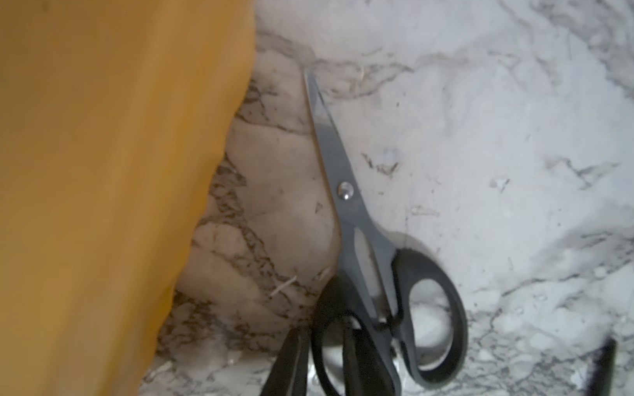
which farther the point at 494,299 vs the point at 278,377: the point at 494,299
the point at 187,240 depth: 9.0 centimetres
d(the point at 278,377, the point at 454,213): 7.9 centimetres
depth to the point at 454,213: 9.8 centimetres
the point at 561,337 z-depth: 11.0 centimetres
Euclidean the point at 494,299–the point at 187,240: 11.9 centimetres
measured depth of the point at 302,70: 8.6 centimetres
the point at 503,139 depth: 9.7 centimetres
